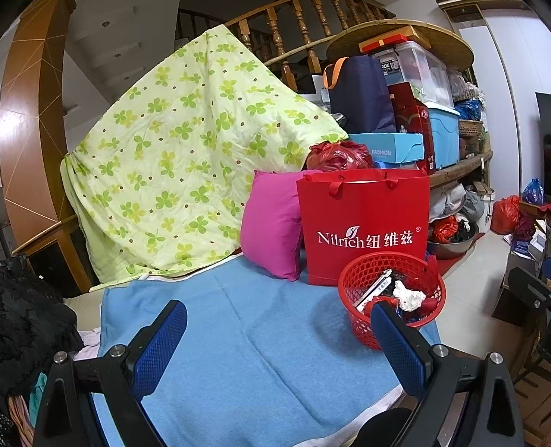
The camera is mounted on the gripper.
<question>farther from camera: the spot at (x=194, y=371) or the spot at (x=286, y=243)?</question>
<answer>The spot at (x=286, y=243)</answer>
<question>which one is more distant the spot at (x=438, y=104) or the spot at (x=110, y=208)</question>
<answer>The spot at (x=110, y=208)</answer>
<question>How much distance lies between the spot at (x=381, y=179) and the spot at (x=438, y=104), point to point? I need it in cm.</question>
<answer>71.1cm</answer>
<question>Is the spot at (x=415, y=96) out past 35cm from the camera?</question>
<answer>Yes</answer>
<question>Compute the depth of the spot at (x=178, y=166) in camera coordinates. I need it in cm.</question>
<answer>113.6cm</answer>
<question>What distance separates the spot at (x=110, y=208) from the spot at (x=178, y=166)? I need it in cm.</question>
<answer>44.1cm</answer>
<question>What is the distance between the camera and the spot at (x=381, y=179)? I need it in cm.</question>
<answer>58.0cm</answer>
